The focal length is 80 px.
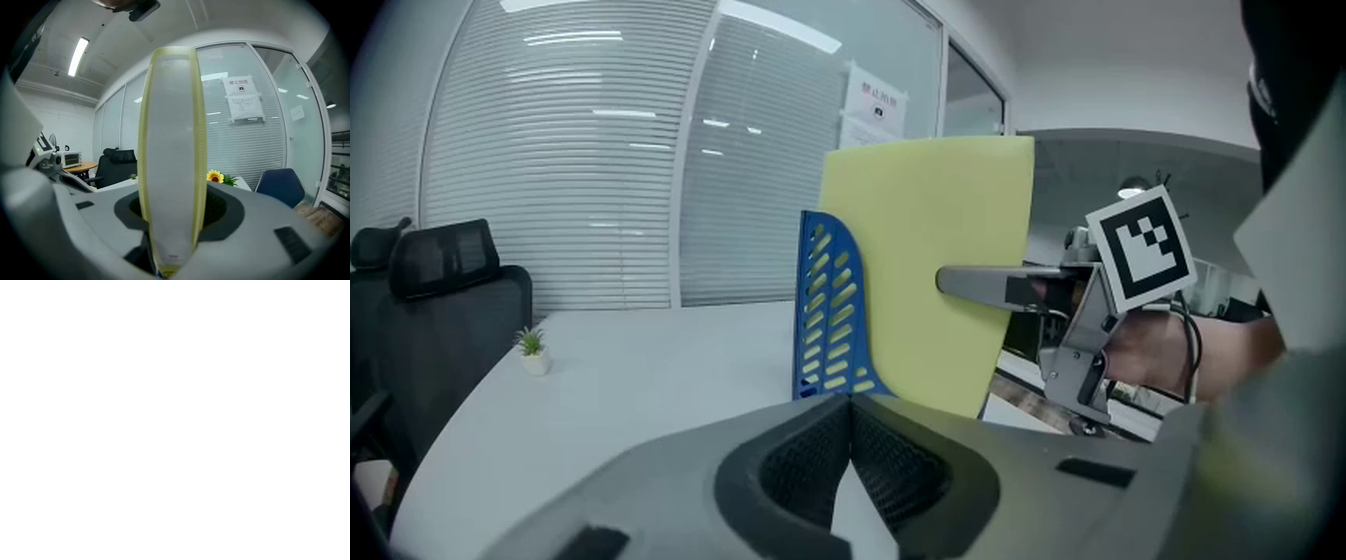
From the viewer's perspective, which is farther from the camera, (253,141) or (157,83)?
(253,141)

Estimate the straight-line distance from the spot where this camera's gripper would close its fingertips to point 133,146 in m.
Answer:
1.233

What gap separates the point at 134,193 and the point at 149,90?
9.7cm

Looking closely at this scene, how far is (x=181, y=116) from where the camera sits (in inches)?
2.51

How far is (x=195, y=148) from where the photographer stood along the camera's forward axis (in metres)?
0.062

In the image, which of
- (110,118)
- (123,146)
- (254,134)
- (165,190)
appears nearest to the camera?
(165,190)

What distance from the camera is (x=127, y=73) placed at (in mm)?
1435

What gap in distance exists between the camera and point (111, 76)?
6.238 feet

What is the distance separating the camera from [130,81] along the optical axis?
53.47 inches

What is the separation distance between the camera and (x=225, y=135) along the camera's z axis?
27.01 inches

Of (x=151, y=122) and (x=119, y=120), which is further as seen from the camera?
(x=119, y=120)

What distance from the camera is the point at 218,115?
71.3 centimetres

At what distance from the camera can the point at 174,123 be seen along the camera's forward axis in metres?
0.063

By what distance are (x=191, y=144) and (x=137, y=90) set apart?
1.586 m

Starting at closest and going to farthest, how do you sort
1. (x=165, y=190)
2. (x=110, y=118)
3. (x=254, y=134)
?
(x=165, y=190), (x=254, y=134), (x=110, y=118)

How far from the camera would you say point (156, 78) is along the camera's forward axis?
0.216 feet

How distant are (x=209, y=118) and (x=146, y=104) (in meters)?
0.778

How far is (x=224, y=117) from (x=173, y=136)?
2.592ft

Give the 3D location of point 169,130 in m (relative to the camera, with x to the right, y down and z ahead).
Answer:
(-0.007, -0.007, 0.063)

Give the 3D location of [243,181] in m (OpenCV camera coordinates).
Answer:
(0.505, 0.328, 0.502)

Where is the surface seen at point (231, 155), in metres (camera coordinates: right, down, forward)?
(0.476, 0.146, 0.653)

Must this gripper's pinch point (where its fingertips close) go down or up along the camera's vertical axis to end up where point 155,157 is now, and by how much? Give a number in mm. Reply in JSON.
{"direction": "up", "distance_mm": 39}

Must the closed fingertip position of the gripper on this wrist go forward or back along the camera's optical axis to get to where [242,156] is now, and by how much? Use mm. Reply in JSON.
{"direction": "forward", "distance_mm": 505}

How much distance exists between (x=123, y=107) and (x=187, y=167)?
1.756m

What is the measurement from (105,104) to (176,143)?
112.62 inches

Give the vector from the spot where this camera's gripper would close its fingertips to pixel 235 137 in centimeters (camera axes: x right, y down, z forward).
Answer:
(51.7, -7.3, 54.2)

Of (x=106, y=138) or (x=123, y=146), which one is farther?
(x=106, y=138)
